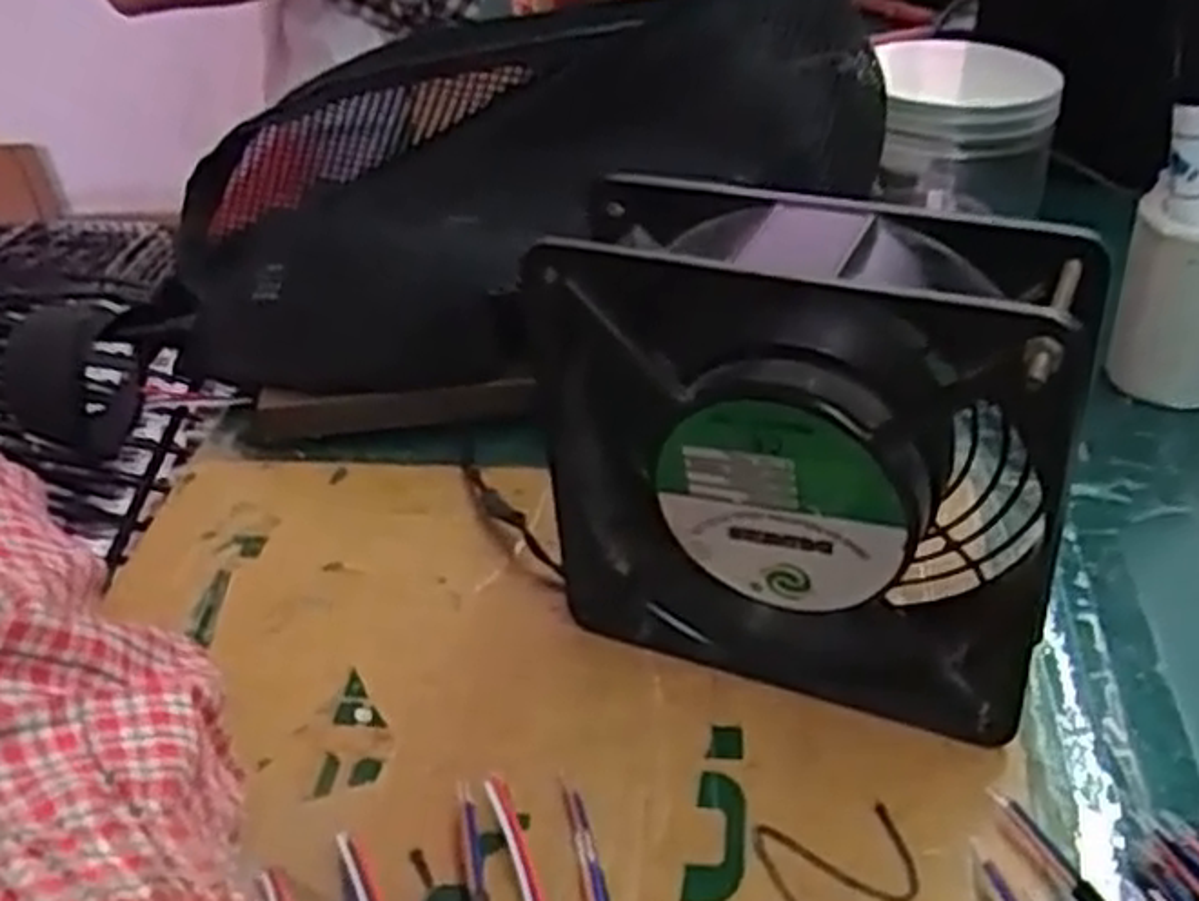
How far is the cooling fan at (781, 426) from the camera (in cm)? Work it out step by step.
Edges: (522, 315), (1103, 315)
Actual span ≈ 14.2 cm
Span in the image = 1103 - 522 = 581 px
Focal length ≈ 1190 px
Depth = focal length * actual span / span in the image = 1190 * 14.2 / 581 = 29.1 cm
